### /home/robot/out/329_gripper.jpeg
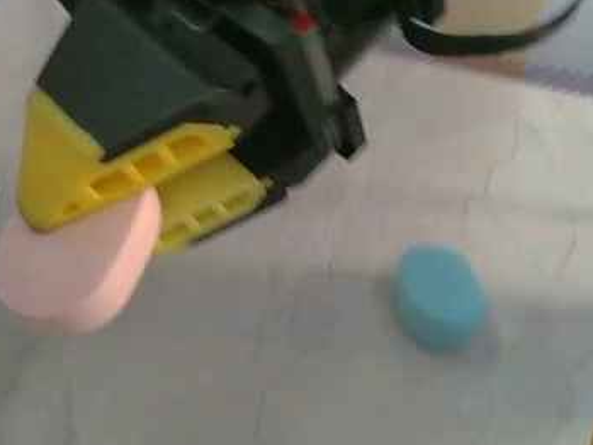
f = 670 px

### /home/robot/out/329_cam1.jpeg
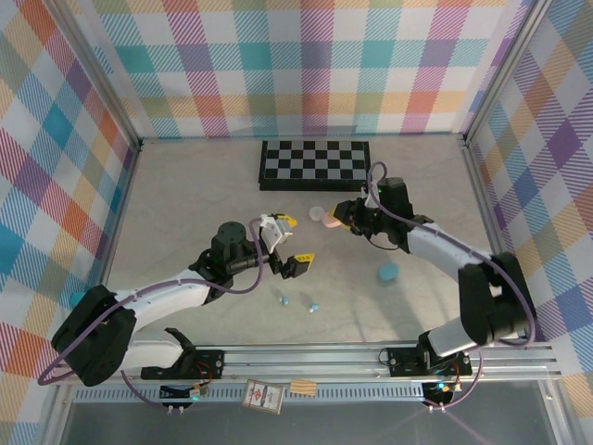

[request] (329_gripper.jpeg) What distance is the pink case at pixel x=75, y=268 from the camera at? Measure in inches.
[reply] 7.3 in
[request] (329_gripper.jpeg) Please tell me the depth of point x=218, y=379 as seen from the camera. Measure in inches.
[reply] 12.9 in
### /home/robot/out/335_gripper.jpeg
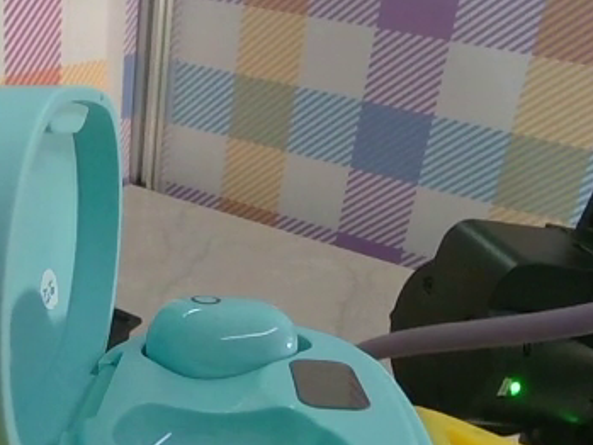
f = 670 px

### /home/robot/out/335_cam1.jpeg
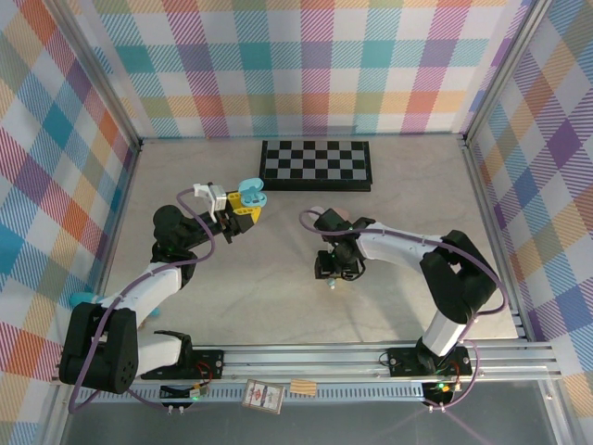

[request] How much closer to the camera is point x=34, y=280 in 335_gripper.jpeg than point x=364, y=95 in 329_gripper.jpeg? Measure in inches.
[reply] 19.2 in
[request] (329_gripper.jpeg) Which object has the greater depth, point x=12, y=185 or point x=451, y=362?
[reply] point x=12, y=185
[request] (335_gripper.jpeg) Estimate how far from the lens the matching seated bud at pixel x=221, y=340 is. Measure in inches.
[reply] 3.3 in
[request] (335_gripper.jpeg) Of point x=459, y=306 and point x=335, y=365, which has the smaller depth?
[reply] point x=335, y=365
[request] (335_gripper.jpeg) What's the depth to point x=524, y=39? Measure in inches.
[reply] 29.2 in
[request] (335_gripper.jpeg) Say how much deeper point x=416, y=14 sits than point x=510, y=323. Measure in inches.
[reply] 22.2 in
